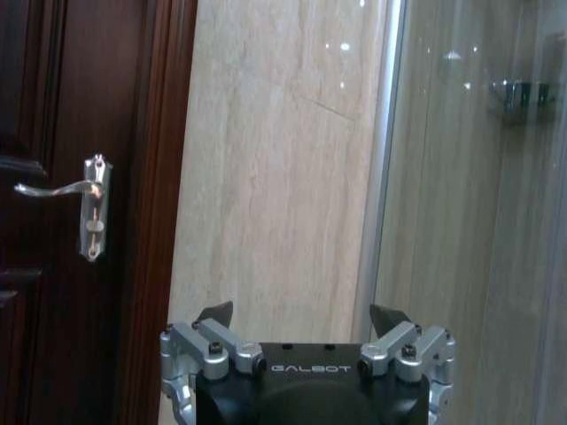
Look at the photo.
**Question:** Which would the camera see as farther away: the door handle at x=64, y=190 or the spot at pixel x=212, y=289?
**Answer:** spot at pixel x=212, y=289

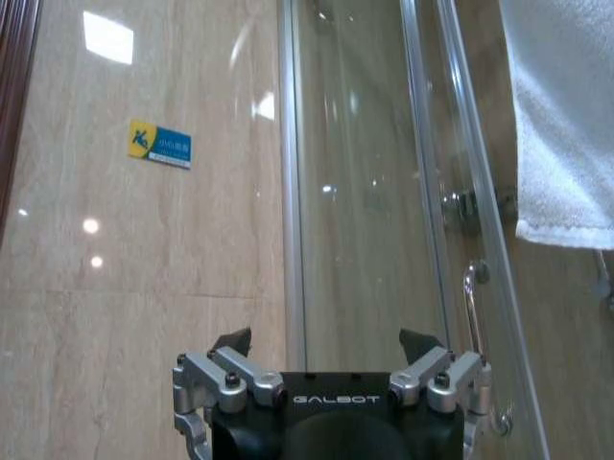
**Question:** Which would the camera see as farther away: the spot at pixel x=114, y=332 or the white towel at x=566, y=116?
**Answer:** spot at pixel x=114, y=332

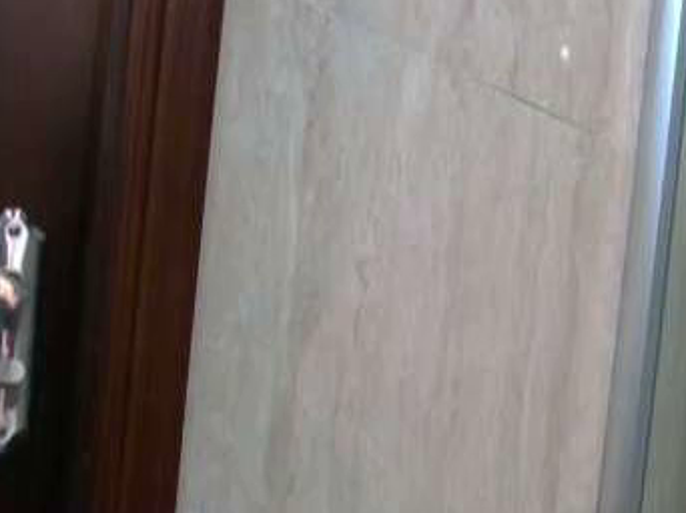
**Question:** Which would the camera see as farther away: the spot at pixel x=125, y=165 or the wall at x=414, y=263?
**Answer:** wall at x=414, y=263

